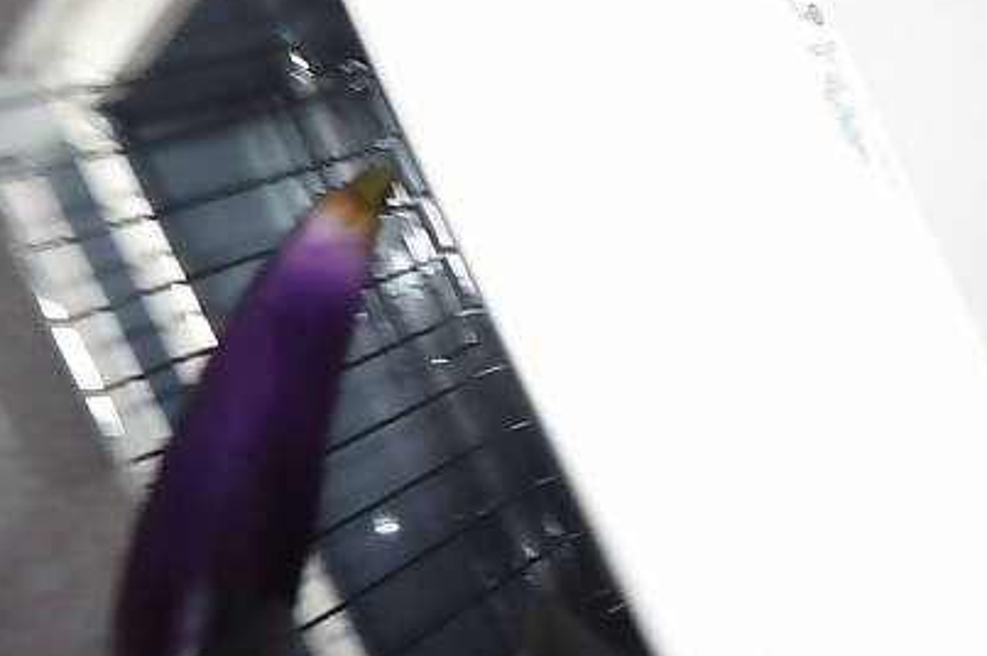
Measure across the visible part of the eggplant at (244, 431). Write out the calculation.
Real span ≈ 4.0 cm
Endpoints: (185, 415), (322, 452)
Apparent span = sqrt((322 - 185)^2 + (452 - 415)^2) = 142 px
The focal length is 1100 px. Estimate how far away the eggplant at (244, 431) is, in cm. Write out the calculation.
Depth = focal length * real span / apparent span = 1100 * 4.0 / 142 = 31.0 cm
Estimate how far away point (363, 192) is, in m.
0.361
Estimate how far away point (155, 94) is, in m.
0.380
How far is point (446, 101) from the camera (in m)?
0.259
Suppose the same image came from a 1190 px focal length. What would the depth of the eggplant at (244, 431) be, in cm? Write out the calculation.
Depth = focal length * real span / apparent span = 1190 * 4.0 / 142 = 33.5 cm
